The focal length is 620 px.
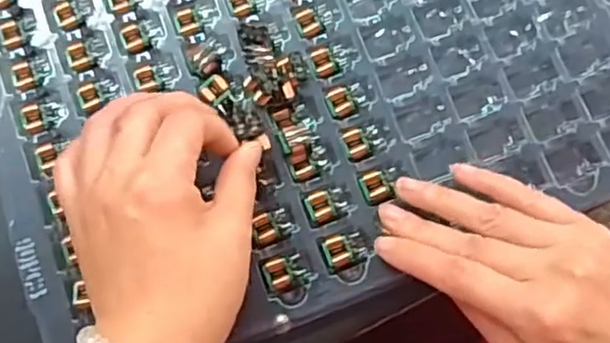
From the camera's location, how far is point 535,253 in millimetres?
280

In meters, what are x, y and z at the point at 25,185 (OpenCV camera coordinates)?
(-0.142, 0.006, 0.310)

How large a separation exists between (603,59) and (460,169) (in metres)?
0.10

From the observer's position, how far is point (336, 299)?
0.31 meters

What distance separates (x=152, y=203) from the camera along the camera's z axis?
24.3 centimetres

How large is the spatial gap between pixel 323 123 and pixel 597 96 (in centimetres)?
15.4

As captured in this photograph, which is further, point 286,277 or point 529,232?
point 286,277

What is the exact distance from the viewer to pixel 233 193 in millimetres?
277

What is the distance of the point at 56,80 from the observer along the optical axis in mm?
319

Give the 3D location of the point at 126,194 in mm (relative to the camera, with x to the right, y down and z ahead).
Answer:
(-71, 9, 244)

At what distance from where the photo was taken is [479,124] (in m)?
0.33

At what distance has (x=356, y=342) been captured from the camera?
0.52 meters

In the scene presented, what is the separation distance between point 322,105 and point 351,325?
0.381ft

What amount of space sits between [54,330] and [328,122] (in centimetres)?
16.8

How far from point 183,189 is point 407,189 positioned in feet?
0.38

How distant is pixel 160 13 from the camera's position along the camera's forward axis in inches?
12.80

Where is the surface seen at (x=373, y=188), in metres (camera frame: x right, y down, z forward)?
(0.035, 0.008, 0.326)

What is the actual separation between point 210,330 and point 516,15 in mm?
228

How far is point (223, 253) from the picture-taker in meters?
0.26
